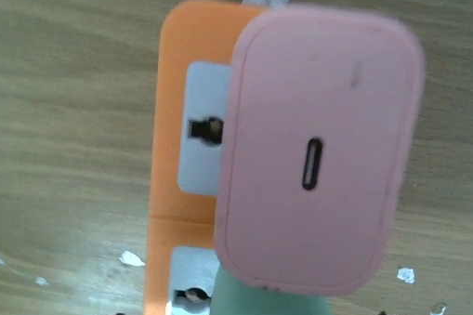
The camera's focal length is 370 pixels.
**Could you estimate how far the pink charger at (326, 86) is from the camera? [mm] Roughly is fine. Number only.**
51

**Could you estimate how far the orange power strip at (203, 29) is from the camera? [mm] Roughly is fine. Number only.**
87

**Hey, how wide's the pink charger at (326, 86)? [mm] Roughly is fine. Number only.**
27

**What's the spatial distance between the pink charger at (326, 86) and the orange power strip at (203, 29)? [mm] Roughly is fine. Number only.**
49

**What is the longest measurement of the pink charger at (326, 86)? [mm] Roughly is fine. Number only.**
42

